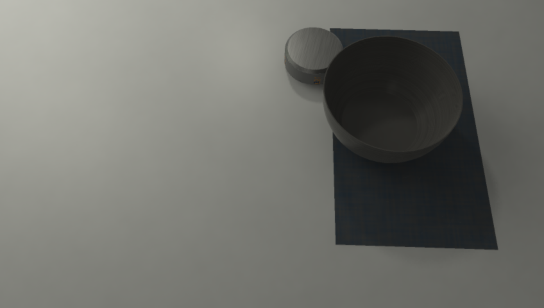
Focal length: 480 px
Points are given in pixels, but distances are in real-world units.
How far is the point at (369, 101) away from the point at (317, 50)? 10.5 centimetres
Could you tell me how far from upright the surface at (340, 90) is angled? 35°
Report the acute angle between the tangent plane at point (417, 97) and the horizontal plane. 52°
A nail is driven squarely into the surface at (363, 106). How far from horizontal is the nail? 90°
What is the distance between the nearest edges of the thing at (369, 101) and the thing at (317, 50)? 1.9 centimetres
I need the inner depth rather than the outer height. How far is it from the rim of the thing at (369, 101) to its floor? 8.2 centimetres
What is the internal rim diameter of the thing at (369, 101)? 17.2 centimetres
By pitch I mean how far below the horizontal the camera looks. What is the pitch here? 63°
